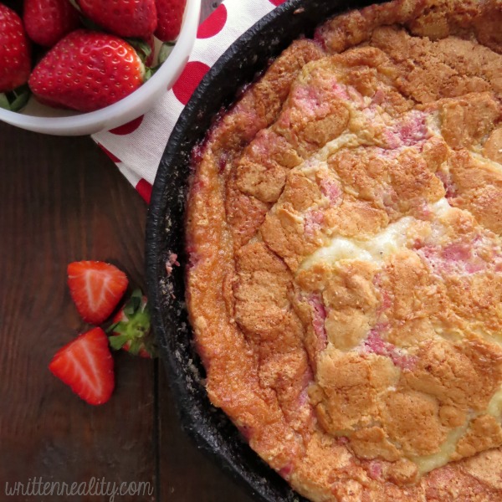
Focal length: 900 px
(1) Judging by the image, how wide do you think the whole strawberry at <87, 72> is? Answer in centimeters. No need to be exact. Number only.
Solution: 3
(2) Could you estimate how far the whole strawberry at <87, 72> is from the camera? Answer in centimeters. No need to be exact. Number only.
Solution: 35
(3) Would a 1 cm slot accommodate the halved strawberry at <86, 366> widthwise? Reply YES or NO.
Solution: NO
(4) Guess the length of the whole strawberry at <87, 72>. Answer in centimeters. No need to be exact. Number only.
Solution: 5
